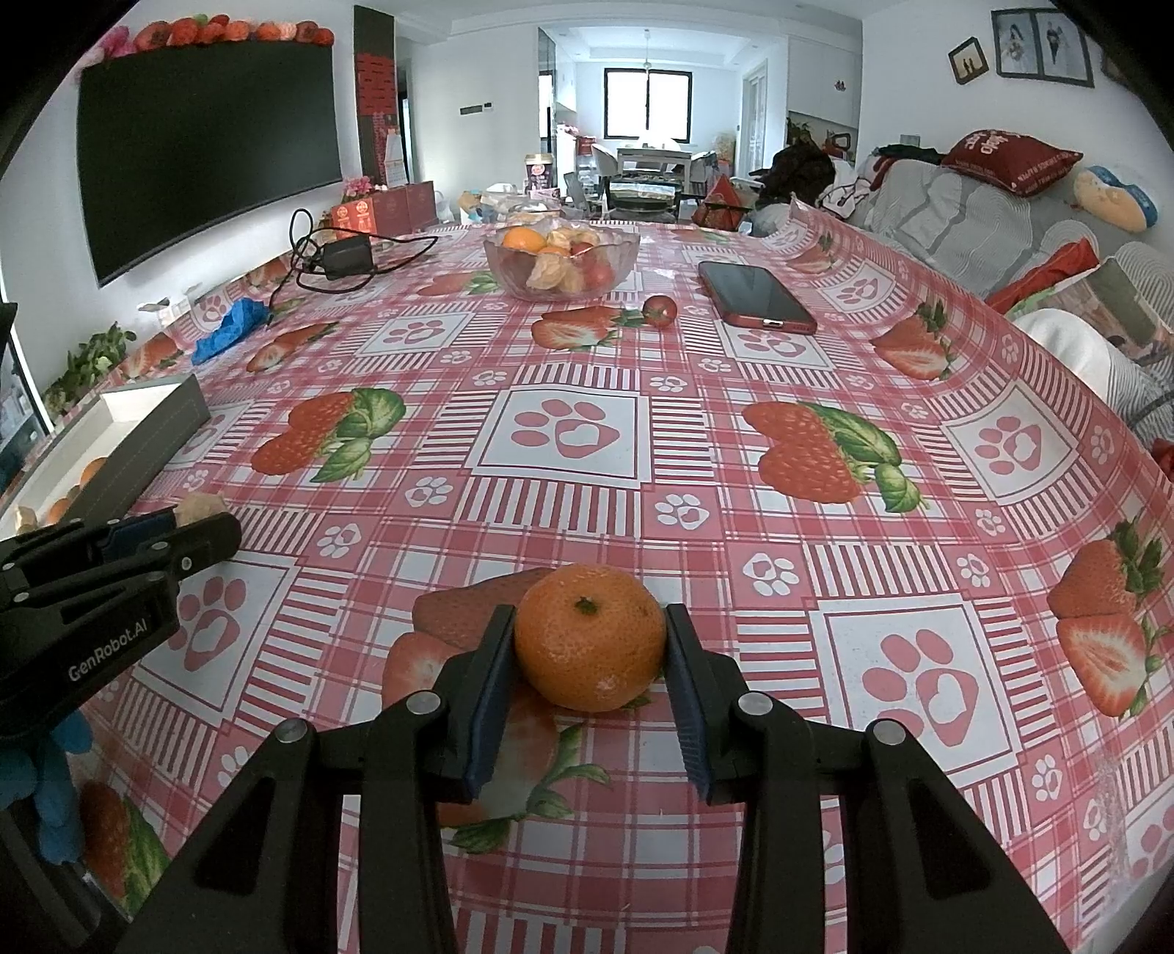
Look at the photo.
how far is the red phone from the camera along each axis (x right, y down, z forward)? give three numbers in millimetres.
(128, -160, 319)
